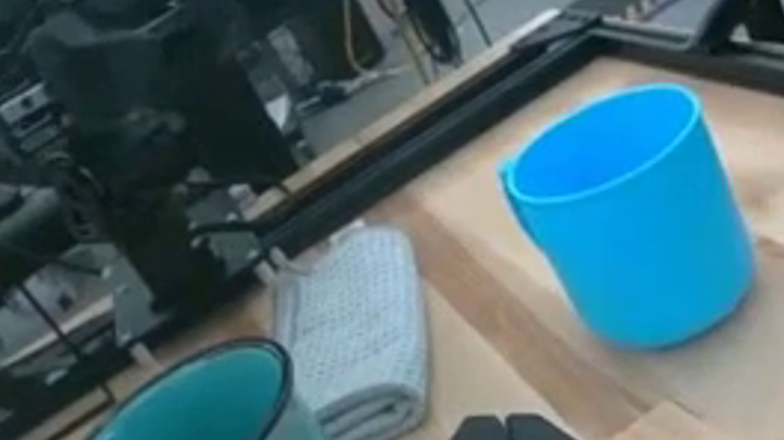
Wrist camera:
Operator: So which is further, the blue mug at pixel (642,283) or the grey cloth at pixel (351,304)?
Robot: The grey cloth.
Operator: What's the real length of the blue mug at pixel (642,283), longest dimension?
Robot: 116 millimetres.
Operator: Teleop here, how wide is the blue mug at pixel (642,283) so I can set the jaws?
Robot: 79 millimetres.
